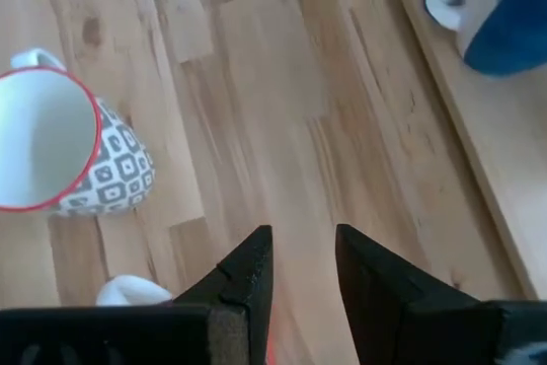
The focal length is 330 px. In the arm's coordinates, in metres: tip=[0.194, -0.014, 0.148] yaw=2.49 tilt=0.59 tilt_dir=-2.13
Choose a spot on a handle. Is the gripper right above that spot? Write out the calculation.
Handle: at (33, 57)
Going straight down, the gripper lands at: (301, 251)
Gap right in the image ≈ -0.166 m
Gap up in the image ≈ 0.115 m
Image right, in the arm's axes = (cos(yaw), sin(yaw)) = (cos(2.49), sin(2.49)) = (-0.795, 0.606)
Image up, in the arm's axes = (-sin(yaw), cos(yaw)) = (-0.606, -0.795)
Move = gap right × image right + gap up × image up = -0.166 × (-0.795, 0.606) + 0.115 × (-0.606, -0.795) = (0.062, -0.192) m
Goal = tip + move = (0.194, -0.014) + (0.062, -0.192) = (0.256, -0.206) m
Distance to move = √(0.062² + (-0.192)²) = 0.202 m
Lined up (within 0.02 m)? 0.202 ≥ 0.02, so no
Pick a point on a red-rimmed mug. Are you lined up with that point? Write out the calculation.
Red-rimmed mug: at (50, 155)
Going straight down, the gripper lands at: (301, 251)
Gap right in the image ≈ -0.148 m
Gap up in the image ≈ 0.052 m
Image right, in the arm's axes = (cos(yaw), sin(yaw)) = (cos(2.49), sin(2.49)) = (-0.795, 0.606)
Image up, in the arm's axes = (-sin(yaw), cos(yaw)) = (-0.606, -0.795)
Move = gap right × image right + gap up × image up = -0.148 × (-0.795, 0.606) + 0.052 × (-0.606, -0.795) = (0.086, -0.131) m
Goal = tip + move = (0.194, -0.014) + (0.086, -0.131) = (0.280, -0.145) m
Distance to move = √(0.086² + (-0.131)²) = 0.157 m
Lined up (within 0.02 m)? 0.157 ≥ 0.02, so no
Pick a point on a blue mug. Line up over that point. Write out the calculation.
Blue mug: at (518, 33)
Going straight down, the gripper lands at: (301, 251)
Gap right in the image ≈ 0.125 m
Gap up in the image ≈ 0.119 m
Image right, in the arm's axes = (cos(yaw), sin(yaw)) = (cos(2.49), sin(2.49)) = (-0.795, 0.606)
Image up, in the arm's axes = (-sin(yaw), cos(yaw)) = (-0.606, -0.795)
Move = gap right × image right + gap up × image up = 0.125 × (-0.795, 0.606) + 0.119 × (-0.606, -0.795) = (-0.171, -0.019) m
Goal = tip + move = (0.194, -0.014) + (-0.171, -0.019) = (0.023, -0.033) m
Distance to move = √((-0.171)² + (-0.019)²) = 0.172 m
Lined up to begin with (within 0.02 m)? 0.172 ≥ 0.02, so no
